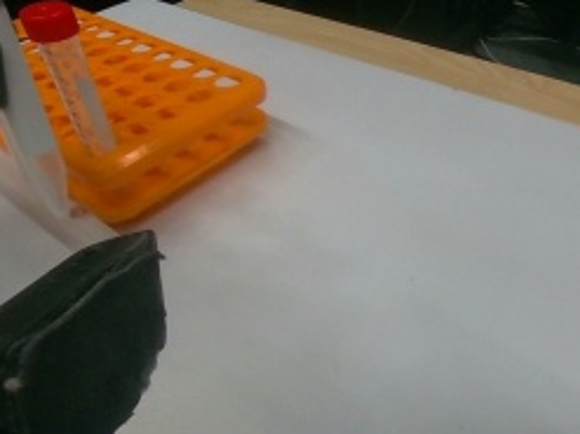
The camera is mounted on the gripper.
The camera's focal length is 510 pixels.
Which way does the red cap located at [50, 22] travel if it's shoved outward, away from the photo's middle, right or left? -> left
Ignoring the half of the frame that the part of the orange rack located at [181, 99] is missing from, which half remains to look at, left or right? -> left
